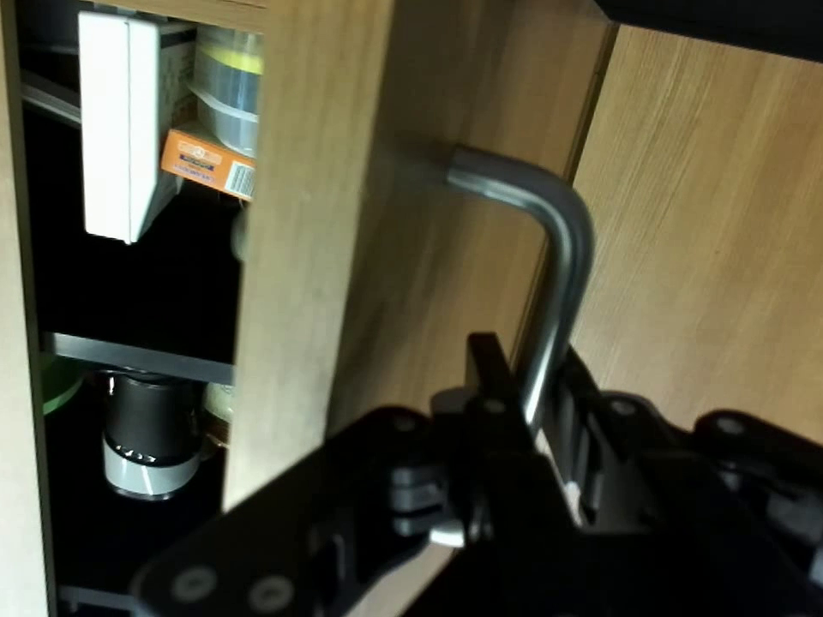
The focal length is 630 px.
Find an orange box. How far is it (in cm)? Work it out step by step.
Position in the image: (207, 161)
Edge pixels: (202, 184), (217, 142)
Size in the image = sqrt((217 - 202)^2 + (184 - 142)^2) = 45 px
Real size ≈ 4.1 cm
Distance from the camera = focal length * real size / size in the image = 630 * 4.1 / 45 = 57.4 cm
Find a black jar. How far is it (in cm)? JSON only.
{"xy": [152, 419], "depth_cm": 67.2}
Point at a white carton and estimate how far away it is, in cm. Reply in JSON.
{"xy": [108, 128], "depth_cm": 54.8}
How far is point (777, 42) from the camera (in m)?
0.460
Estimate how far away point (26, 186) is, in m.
0.544
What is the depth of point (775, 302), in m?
0.553
